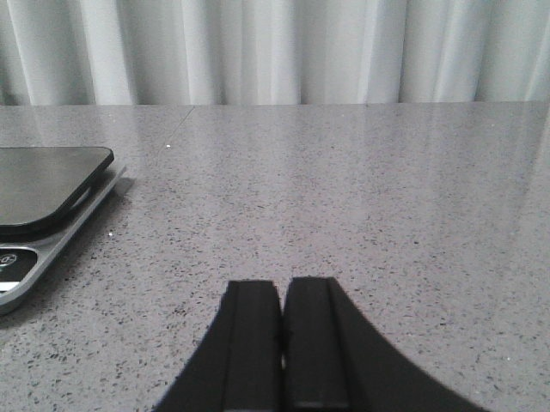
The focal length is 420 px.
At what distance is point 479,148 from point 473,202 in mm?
145

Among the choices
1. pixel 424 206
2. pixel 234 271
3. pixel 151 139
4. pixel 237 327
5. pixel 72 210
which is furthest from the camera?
pixel 151 139

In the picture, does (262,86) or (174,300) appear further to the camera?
(262,86)

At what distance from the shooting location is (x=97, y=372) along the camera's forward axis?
0.670ft

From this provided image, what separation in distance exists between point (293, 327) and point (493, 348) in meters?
0.172

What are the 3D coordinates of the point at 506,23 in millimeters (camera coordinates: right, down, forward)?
(351, -259, 640)

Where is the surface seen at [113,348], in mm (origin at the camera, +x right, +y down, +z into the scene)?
(-81, 78, 218)

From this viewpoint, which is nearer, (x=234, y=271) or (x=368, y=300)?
(x=368, y=300)

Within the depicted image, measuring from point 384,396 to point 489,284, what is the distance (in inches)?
9.02

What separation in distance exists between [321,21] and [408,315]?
522mm

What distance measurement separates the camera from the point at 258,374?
0.237ft

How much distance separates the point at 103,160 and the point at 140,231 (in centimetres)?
7.7

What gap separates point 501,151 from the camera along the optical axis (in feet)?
1.534

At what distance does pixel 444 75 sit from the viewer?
0.662m

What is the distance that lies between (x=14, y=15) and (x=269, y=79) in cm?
38.8

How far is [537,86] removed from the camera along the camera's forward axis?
2.185 feet

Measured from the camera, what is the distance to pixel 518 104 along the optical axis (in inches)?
25.55

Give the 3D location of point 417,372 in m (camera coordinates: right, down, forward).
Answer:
(0.024, 0.029, 0.069)

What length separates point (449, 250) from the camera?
29.4 centimetres

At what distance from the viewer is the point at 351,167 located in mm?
431

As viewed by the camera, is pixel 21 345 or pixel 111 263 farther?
pixel 111 263

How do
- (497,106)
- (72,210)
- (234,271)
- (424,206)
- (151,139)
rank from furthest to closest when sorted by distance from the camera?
1. (497,106)
2. (151,139)
3. (424,206)
4. (72,210)
5. (234,271)

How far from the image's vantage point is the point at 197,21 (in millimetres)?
630
